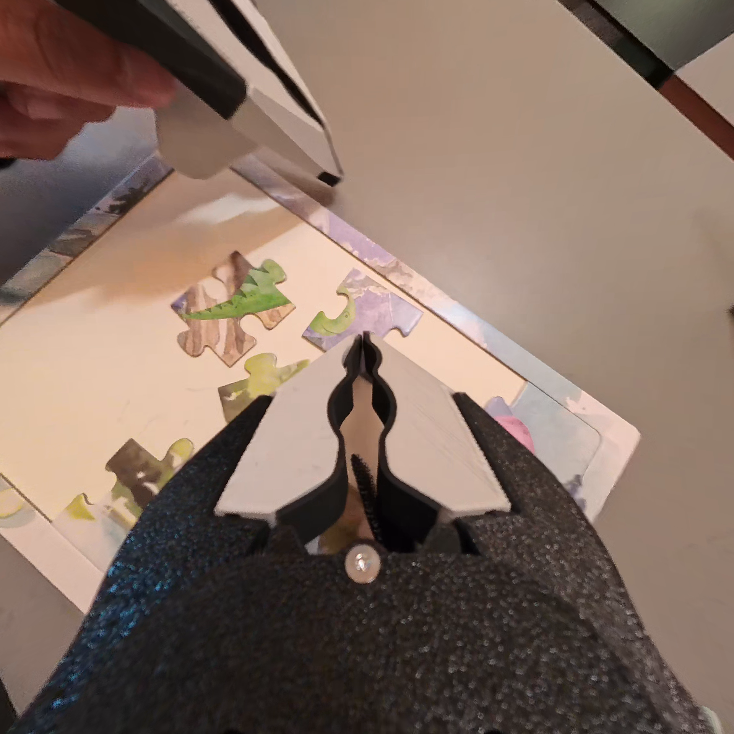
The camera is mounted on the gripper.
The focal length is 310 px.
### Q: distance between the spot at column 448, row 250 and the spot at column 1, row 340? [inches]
9.2 inches

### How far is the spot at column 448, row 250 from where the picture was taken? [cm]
17.1 centimeters

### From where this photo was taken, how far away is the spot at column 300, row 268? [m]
0.168 meters

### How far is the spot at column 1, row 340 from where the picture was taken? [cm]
15.4 centimeters

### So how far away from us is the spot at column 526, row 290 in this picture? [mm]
168 millimeters

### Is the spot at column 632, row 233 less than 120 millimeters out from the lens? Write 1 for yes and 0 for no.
0

